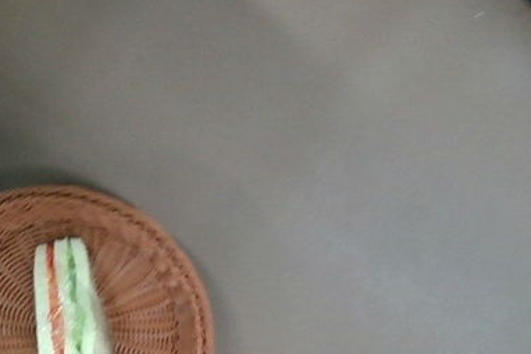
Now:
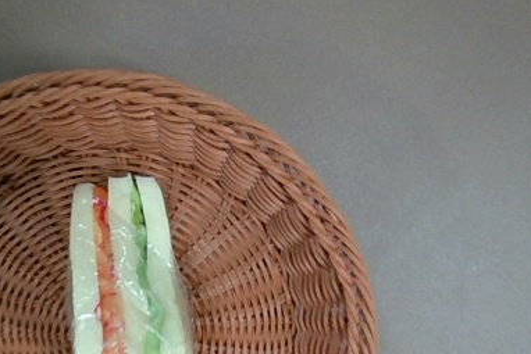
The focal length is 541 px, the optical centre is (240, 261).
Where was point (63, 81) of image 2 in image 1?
[23, 193]
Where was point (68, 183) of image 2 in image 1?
[33, 244]
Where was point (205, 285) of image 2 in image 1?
[118, 296]
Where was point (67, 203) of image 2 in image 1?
[32, 255]
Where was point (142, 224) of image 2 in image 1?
[73, 266]
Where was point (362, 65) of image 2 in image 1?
[202, 160]
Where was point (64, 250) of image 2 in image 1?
[32, 283]
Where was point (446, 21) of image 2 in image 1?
[249, 130]
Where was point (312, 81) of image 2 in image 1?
[173, 171]
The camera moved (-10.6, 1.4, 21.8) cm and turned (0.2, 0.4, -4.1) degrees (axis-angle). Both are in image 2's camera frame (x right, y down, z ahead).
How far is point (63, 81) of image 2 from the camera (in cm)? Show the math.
In image 1: (23, 193)
Lens distortion: small
Without the rotation = (23, 193) rotated by (-0.2, -0.4, 4.1) degrees = (24, 179)
Shift in y = 179 - 81 = 98 px
Pixels from centre = 179 - 261 = -82 px
Depth = (focal length * move down - pixels from centre * move ahead) / shift = (541 * 1.4 - (-82) * 21.8) / 98 = (757.4 - (-1787.6)) / 98 = 2545 / 98 = 26.0 cm
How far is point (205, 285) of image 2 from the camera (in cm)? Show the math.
In image 1: (118, 296)
Lens distortion: small
Without the rotation = (118, 296) rotated by (-0.2, -0.4, 4.1) degrees = (112, 289)
Shift in x = 112 - 205 = -93 px
Pixels from centre = 112 - 240 = -128 px
Depth = (focal length * move right - pixels from centre * move ahead) / shift = (541 * (-10.6) - (-128) * 21.8) / (-93) = (-5734.6 - (-2790.4)) / (-93) = -2944.2 / (-93) = 31.7 cm
